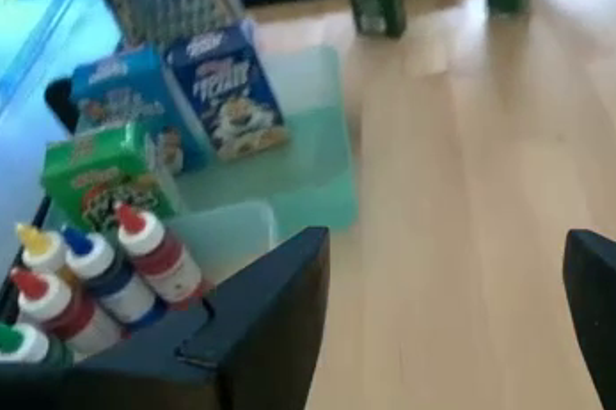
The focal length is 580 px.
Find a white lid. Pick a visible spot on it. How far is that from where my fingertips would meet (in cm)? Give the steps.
Where the fingertips would meet: at (445, 253), depth ~ 11.0 cm
White lid: at (89, 263), depth ~ 38.6 cm
Forward = object depth - fingertip depth = 38.6 - 11.0 = 27.6 cm
Right of the fingertips ~ -21.5 cm
Down from the fingertips ~ 5.6 cm
Distance = sqrt(forward**2 + right**2 + down**2) = sqrt(27.6**2 + (-21.5)**2 + 5.6**2) = 35.4 cm
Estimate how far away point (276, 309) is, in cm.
7.4
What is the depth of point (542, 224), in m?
0.467
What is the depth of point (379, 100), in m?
0.600
